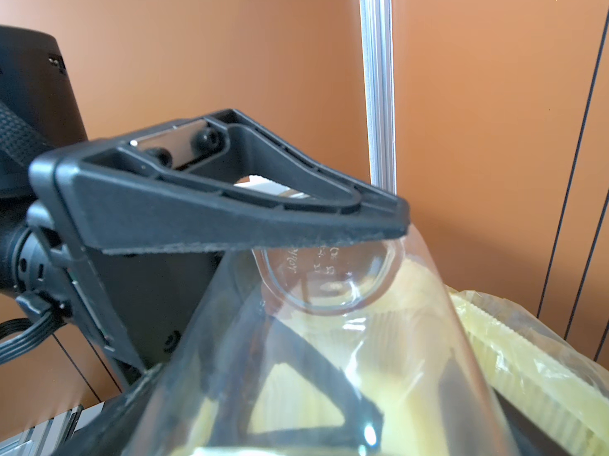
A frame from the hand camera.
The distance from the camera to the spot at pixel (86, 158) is 69 mm.
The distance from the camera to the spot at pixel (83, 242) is 76 mm.
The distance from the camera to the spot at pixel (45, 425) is 539 mm.
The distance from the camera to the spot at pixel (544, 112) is 344 mm.
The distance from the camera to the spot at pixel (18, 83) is 110 mm.
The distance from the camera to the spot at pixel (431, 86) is 485 mm.
